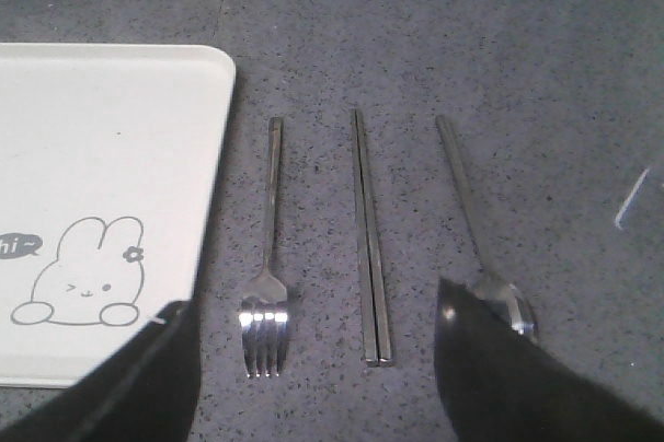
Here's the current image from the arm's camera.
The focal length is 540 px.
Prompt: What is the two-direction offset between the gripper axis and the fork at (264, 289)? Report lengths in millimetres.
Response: The alignment correction needed for the fork at (264, 289) in the end effector's frame is 29 mm to the left and 82 mm down.

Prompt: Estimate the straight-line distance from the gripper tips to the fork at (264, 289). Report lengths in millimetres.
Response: The fingertips are 177 mm from the fork at (264, 289).

